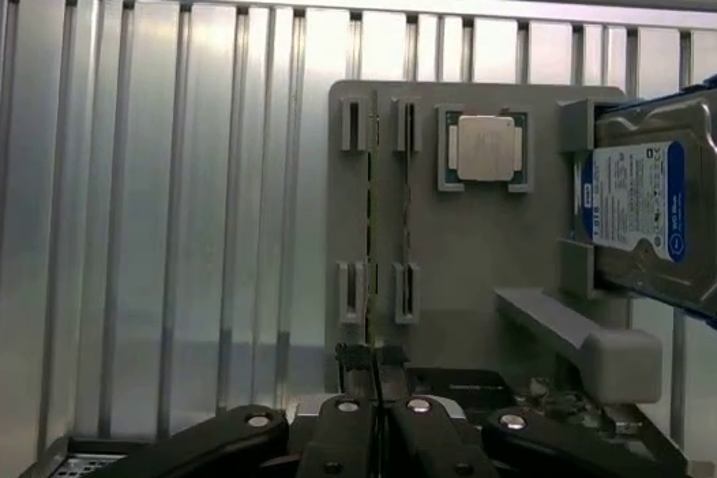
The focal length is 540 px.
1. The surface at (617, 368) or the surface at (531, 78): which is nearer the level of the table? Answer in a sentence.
It's the surface at (531, 78).
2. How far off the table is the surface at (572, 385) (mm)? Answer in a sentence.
It's 20 millimeters up.
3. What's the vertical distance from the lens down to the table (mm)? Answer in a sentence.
It's 371 millimeters up.
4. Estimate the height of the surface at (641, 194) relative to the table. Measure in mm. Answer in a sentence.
It's 86 millimeters up.
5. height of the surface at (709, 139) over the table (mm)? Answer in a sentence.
It's 137 millimeters up.
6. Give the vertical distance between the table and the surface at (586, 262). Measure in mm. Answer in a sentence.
Its height is 37 millimeters.
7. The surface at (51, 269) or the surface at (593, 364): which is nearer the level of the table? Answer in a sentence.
It's the surface at (51, 269).
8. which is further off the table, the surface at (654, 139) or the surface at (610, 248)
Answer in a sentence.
The surface at (654, 139) is higher.
